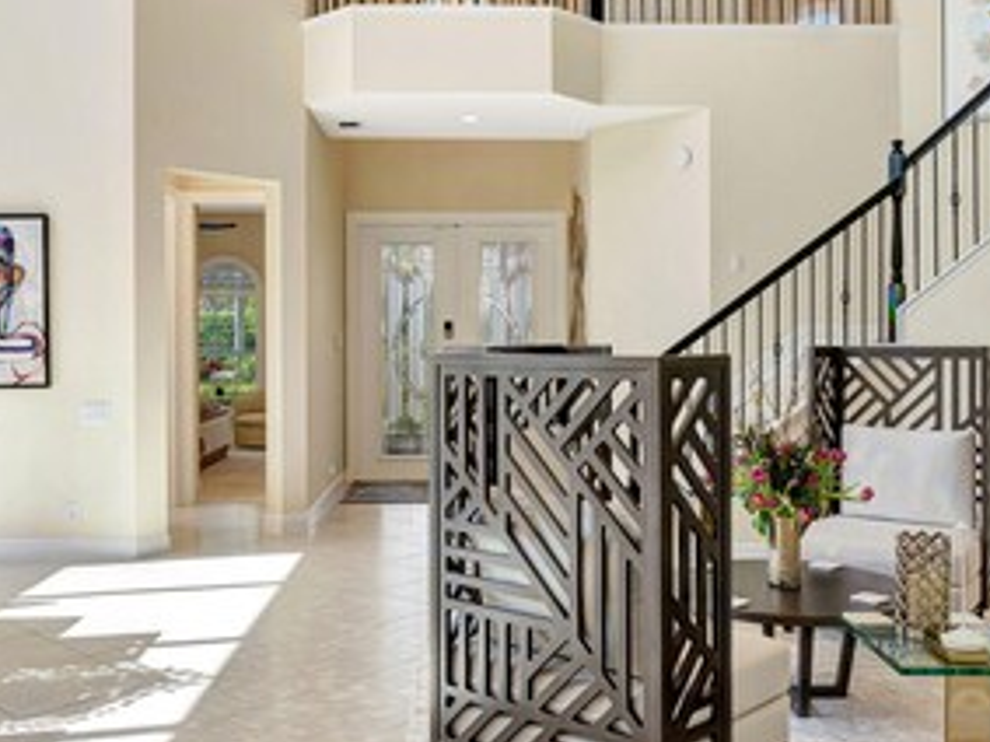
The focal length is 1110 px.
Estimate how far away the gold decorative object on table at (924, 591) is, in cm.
259.4
